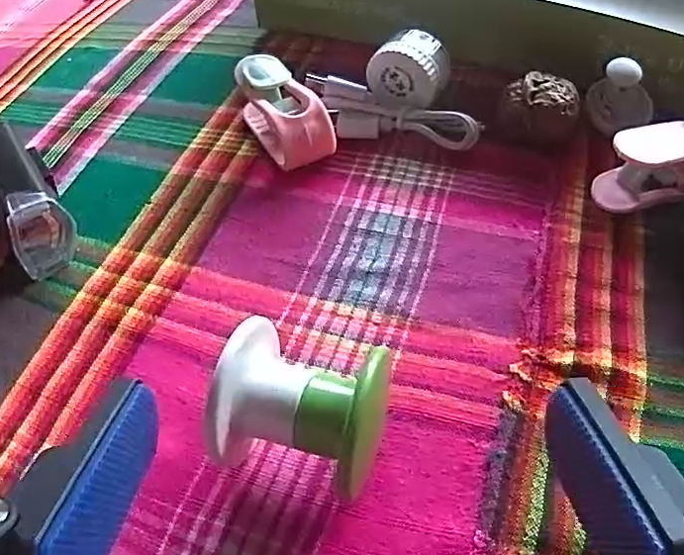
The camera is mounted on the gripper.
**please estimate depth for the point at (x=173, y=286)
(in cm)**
approx. 16.8 cm

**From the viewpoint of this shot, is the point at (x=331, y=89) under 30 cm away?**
yes

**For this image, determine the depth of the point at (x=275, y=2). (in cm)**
approx. 24.2 cm

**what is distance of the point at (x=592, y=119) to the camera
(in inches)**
approx. 7.7 in

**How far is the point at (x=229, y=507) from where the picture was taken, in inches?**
approx. 5.0 in

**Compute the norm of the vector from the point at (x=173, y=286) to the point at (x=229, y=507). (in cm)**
approx. 6.8 cm

